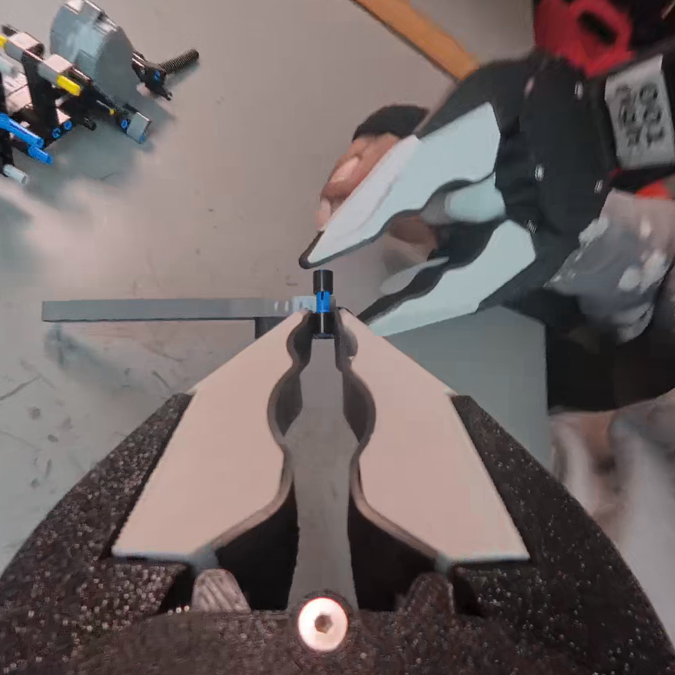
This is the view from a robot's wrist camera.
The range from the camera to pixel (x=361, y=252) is 29.9 centimeters.
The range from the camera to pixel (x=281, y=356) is 10.8 centimeters.
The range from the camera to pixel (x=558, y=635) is 5.3 centimeters.
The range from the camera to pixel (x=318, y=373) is 22.7 centimeters.
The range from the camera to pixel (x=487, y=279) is 18.5 centimeters.
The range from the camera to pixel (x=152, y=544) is 6.2 centimeters.
